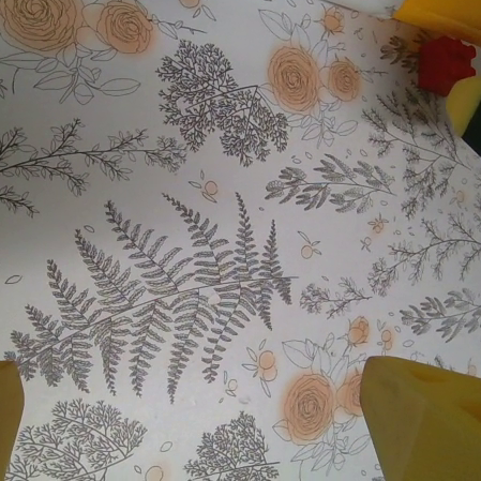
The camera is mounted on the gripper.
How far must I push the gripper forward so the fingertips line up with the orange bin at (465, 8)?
229 mm.
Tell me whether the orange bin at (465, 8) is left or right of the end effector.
Right.
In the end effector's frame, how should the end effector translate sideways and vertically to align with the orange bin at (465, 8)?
177 mm to the right; 81 mm up.
